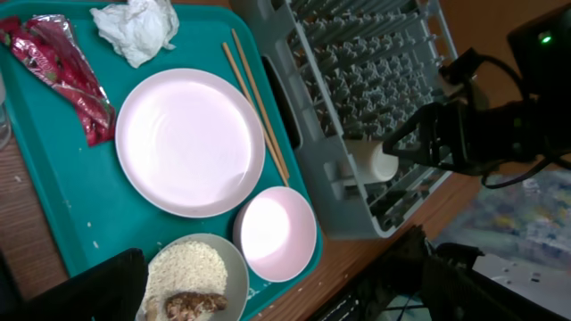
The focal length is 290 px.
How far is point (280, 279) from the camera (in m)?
0.36
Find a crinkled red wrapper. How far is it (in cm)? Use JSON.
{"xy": [40, 41], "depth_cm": 28.0}
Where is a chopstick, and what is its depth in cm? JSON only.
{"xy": [225, 45], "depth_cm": 42.2}
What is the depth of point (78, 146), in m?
0.30
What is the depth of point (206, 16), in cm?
40.9
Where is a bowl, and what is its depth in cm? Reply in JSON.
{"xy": [274, 237], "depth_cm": 41.3}
